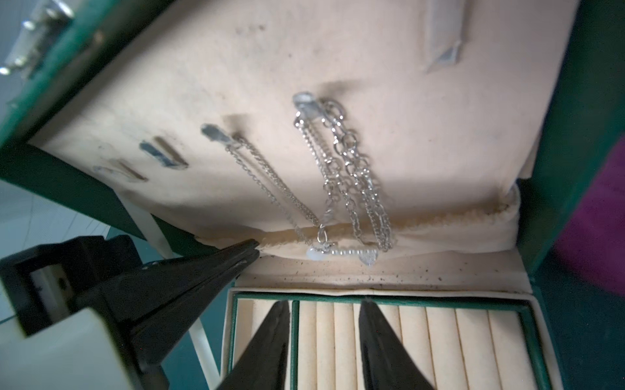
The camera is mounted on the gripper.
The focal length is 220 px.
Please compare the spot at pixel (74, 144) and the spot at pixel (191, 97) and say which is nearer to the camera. the spot at pixel (191, 97)
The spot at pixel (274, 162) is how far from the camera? 105 mm
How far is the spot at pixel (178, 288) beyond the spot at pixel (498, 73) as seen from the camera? 57 mm
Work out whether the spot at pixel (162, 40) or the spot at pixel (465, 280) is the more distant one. the spot at pixel (465, 280)
